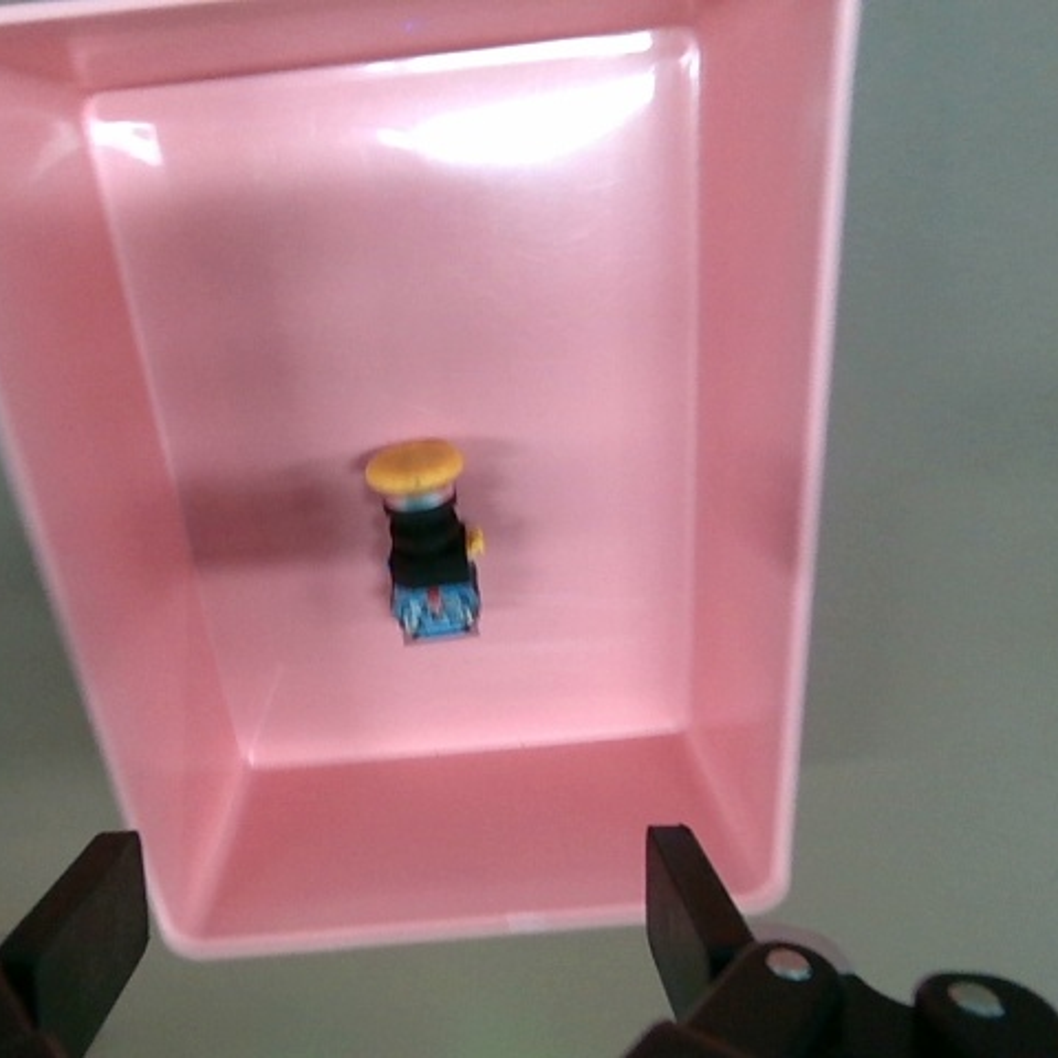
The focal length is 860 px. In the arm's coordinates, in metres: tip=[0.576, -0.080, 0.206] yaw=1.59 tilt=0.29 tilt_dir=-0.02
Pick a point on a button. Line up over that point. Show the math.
Button: at (428, 538)
Where the gripper would land: (425, 503)
Offset right in the image ≈ 0.001 m
Offset up in the image ≈ -0.016 m
Image right, in the arm's axes = (cos(yaw), sin(yaw)) = (cos(1.59), sin(1.59)) = (-0.019, 1.000)
Image up, in the arm's axes = (-sin(yaw), cos(yaw)) = (-1.000, -0.019)
Move = offset right × image right + offset up × image up = 0.001 × (-0.019, 1.000) + (-0.016) × (-1.000, -0.019) = (0.016, 0.001) m
New position = tip + move = (0.576, -0.080) + (0.016, 0.001) = (0.592, -0.079) m
Length of the move = √(0.016² + 0.001²) = 0.016 m
Lined up before moving (within 0.02 m)? 0.016 < 0.02, so yes
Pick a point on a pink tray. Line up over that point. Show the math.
Pink tray: at (781, 441)
Where the gripper would land: (425, 503)
Offset right in the image ≈ 0.114 m
Offset up in the image ≈ 0.041 m
Image right, in the arm's axes = (cos(yaw), sin(yaw)) = (cos(1.59), sin(1.59)) = (-0.019, 1.000)
Image up, in the arm's axes = (-sin(yaw), cos(yaw)) = (-1.000, -0.019)
Move = offset right × image right + offset up × image up = 0.114 × (-0.019, 1.000) + 0.041 × (-1.000, -0.019) = (-0.043, 0.113) m
New position = tip + move = (0.576, -0.080) + (-0.043, 0.113) = (0.533, 0.033) m
Length of the move = √((-0.043)² + 0.113²) = 0.121 m
Lined up before moving (within 0.02 m)? 0.121 ≥ 0.02, so no
